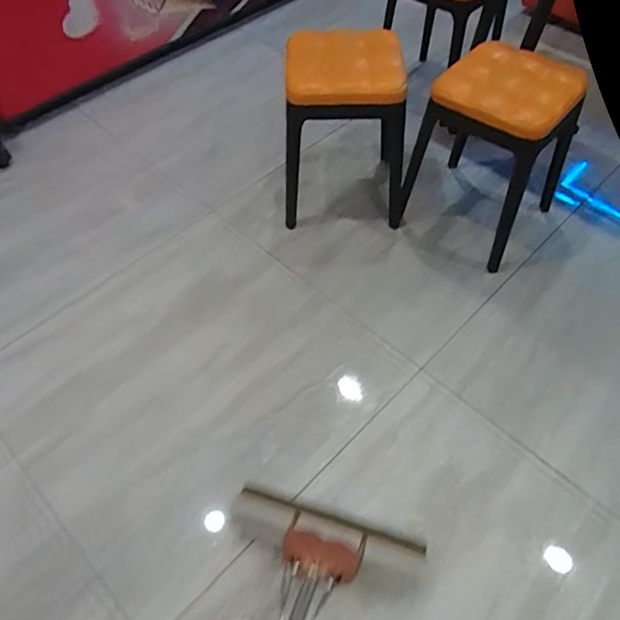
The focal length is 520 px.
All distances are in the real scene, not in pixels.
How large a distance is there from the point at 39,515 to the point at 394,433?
758mm

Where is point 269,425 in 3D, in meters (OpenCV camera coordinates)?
(-0.090, 0.258, 1.159)

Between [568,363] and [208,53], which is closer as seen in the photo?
[568,363]

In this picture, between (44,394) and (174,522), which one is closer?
(174,522)

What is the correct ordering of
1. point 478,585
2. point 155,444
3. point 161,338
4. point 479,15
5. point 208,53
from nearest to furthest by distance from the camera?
point 478,585 < point 155,444 < point 161,338 < point 479,15 < point 208,53

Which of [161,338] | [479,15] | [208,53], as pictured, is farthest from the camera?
[208,53]

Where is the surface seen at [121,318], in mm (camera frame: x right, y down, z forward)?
(-497, 23, 1371)

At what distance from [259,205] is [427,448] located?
835mm

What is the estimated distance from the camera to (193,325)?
1.347 m

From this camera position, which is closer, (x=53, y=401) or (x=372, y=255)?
(x=53, y=401)

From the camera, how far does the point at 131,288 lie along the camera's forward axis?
143.5cm

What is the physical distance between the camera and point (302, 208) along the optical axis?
5.031 feet

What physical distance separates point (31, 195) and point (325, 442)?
1.282m

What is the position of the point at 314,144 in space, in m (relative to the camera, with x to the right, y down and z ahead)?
(0.014, -0.539, 1.698)

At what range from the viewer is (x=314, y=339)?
1275 mm

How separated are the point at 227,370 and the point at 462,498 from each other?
1.919ft

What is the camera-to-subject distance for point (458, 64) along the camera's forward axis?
1229mm

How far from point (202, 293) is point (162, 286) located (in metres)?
0.120

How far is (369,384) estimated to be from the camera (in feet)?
3.953

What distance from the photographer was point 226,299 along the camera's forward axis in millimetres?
1388

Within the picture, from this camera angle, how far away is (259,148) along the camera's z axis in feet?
5.423

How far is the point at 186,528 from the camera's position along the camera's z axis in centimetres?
101.9

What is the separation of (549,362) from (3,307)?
1.389m
